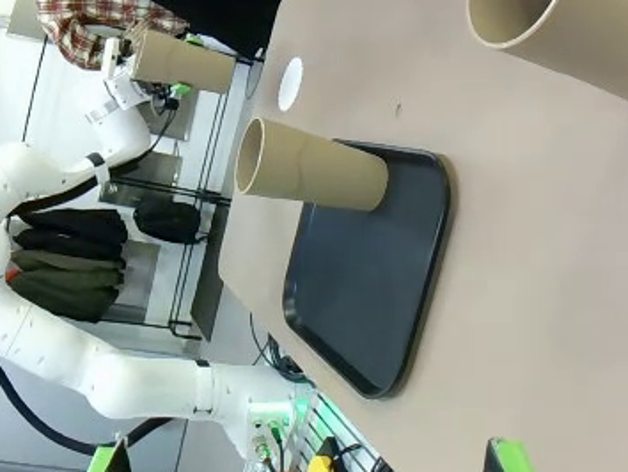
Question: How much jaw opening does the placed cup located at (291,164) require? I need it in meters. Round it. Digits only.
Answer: 0.07

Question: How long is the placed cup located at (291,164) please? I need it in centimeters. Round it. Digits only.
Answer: 17

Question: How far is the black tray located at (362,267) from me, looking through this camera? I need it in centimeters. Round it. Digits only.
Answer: 74

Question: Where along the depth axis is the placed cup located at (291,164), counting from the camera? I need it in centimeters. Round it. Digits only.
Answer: 66

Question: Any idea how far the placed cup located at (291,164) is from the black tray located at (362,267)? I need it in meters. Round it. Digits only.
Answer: 0.16

